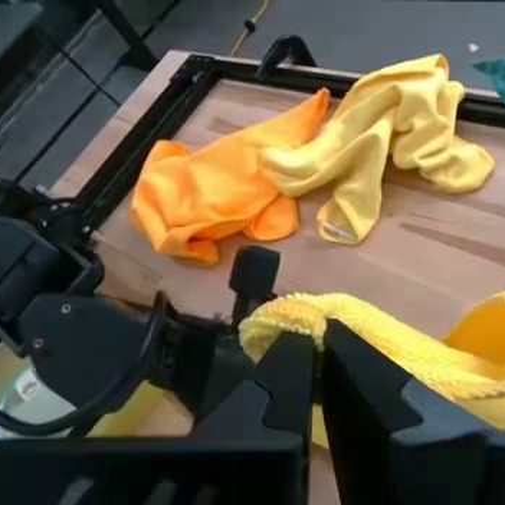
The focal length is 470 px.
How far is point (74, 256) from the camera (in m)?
0.31
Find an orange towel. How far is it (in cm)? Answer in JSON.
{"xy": [206, 196], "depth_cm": 56.6}
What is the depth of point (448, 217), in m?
0.45
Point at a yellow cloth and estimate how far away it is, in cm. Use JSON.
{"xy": [392, 120], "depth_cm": 46.6}
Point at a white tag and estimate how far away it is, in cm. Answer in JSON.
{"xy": [28, 390], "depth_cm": 51.4}
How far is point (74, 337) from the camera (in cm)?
26.7
